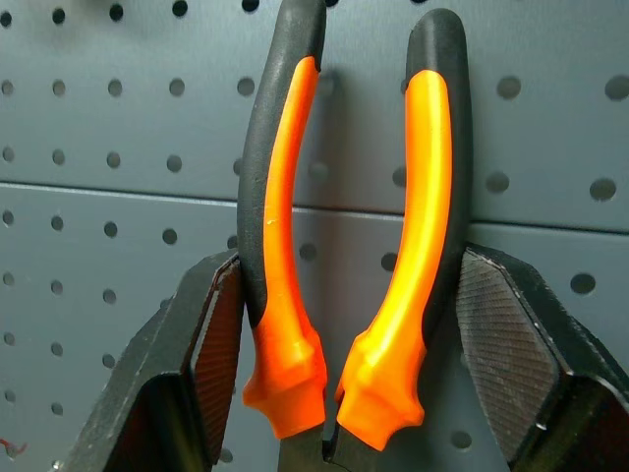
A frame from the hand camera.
deeper of pixel (271, 388) and pixel (558, 184):
pixel (558, 184)
camera depth of the pliers near (409, 250):
8.5 cm
pixel (168, 100) distance from lens:
14.2 cm
nearer the camera, pixel (314, 183) or pixel (300, 405):
pixel (300, 405)
depth at pixel (527, 448):
6.4 cm
pixel (473, 297) camera range:
8.3 cm
pixel (314, 183) distance from the pliers near (409, 250):
4.7 cm
